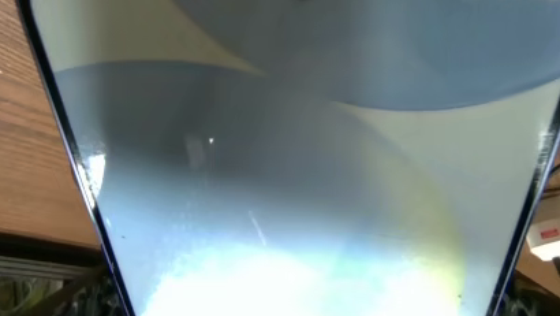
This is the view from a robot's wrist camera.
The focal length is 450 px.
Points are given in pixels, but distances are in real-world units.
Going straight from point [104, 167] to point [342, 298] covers 0.05 meters.
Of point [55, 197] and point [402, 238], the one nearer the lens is point [402, 238].
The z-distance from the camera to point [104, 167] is 0.07 meters.
